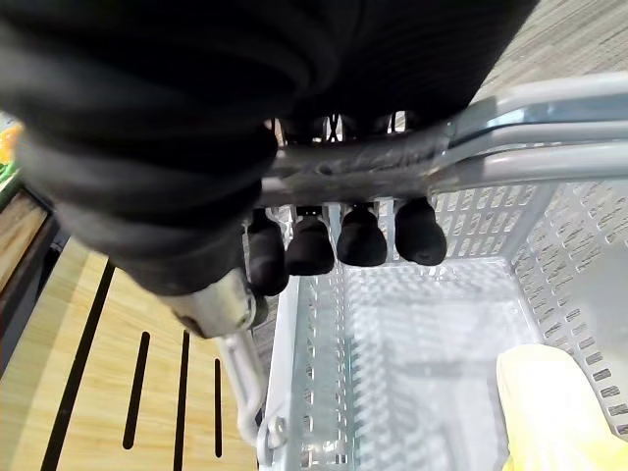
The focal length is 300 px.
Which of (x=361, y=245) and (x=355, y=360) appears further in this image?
(x=355, y=360)

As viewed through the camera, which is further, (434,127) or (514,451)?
(514,451)

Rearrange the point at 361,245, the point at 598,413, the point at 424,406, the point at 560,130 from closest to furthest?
the point at 560,130 → the point at 361,245 → the point at 598,413 → the point at 424,406

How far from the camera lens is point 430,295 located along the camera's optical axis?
36.0cm

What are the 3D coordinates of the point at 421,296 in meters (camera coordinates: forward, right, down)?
(0.361, 0.140, 0.060)

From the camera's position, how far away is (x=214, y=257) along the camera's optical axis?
0.220 ft

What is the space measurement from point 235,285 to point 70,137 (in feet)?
0.161

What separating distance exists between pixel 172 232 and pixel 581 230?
32.9cm

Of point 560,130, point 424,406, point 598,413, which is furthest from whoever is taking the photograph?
point 424,406

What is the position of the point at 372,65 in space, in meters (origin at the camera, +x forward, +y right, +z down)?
(0.063, 0.014, -0.039)

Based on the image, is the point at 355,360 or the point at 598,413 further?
the point at 355,360

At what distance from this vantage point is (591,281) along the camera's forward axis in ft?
0.822

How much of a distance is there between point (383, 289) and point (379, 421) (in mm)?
145

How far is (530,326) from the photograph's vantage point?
0.322 meters

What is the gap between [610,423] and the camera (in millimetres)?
230

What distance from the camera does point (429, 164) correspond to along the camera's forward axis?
3.55 inches

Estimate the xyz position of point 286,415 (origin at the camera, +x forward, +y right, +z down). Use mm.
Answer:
(170, -12, 96)

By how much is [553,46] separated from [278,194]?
1047 millimetres

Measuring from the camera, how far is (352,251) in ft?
0.411

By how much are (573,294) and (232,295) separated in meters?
0.326

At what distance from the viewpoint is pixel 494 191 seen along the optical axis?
0.930 ft

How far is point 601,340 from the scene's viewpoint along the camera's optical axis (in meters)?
0.243

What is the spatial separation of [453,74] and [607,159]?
5.5cm
